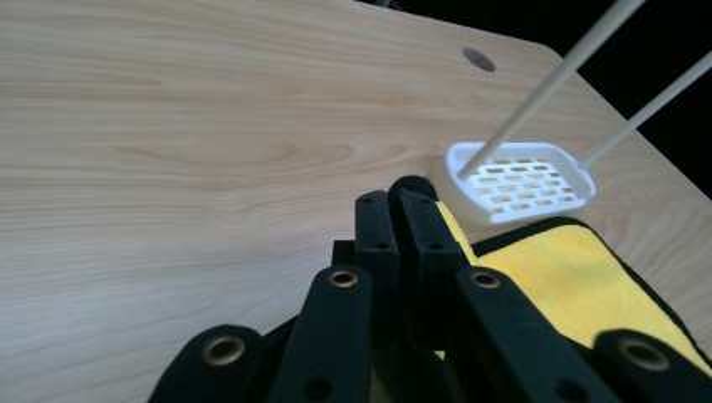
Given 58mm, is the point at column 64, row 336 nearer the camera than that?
No

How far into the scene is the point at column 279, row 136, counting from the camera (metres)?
0.243m

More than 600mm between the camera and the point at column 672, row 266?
No

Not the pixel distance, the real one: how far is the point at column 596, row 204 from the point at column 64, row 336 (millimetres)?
411mm

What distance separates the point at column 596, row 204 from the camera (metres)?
0.353m

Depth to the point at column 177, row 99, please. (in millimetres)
229mm

